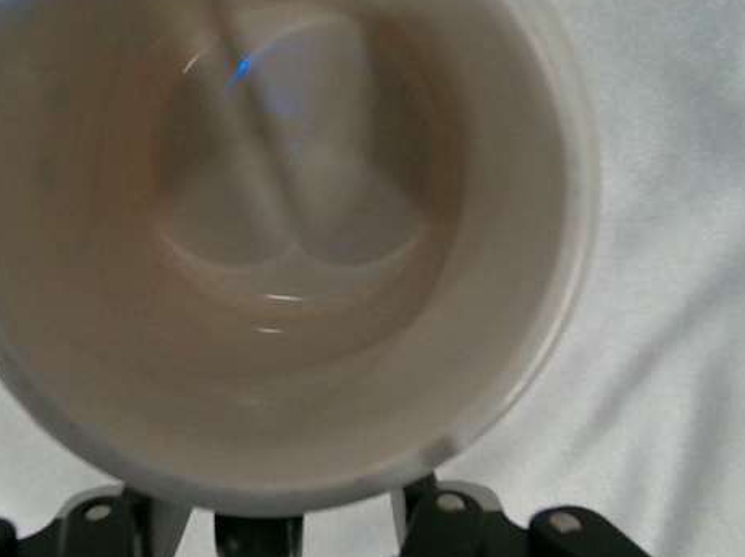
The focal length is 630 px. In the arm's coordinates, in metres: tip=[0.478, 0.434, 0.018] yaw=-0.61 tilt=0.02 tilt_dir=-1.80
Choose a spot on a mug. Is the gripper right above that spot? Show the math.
Mug: pixel (265, 152)
Going straight down, the gripper lands at: (290, 446)
Offset right in the image ≈ -0.005 m
Offset up in the image ≈ 0.077 m
Image right, in the arm's axes = (cos(yaw), sin(yaw)) = (cos(-0.61), sin(-0.61)) = (0.820, -0.573)
Image up, in the arm's axes = (-sin(yaw), cos(yaw)) = (0.573, 0.820)
Move = offset right · image right + offset up · image up = -0.005 · (0.820, -0.573) + 0.077 · (0.573, 0.820) = (0.040, 0.066) m
New position = tip + move = (0.478, 0.434) + (0.040, 0.066) = (0.518, 0.500) m
Distance to move = √(0.040² + 0.066²) = 0.077 m
Lined up (within 0.02 m)? 0.077 ≥ 0.02, so no
